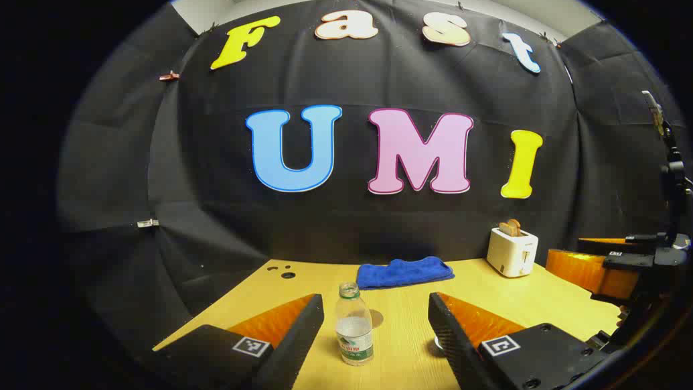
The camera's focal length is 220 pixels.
At what distance from the camera does the spot at pixel <396, 163> appear? 0.648 metres
Say how far the folded blue towel @ <404, 271> is from the white toaster @ <512, 252>. 0.377 metres
Tell me the depth offset from the spot at pixel <244, 295> to the spot at pixel <278, 134>. 0.116 metres
which one closer to camera, the white toaster @ <512, 252> or the spot at pixel <306, 252>? the white toaster @ <512, 252>
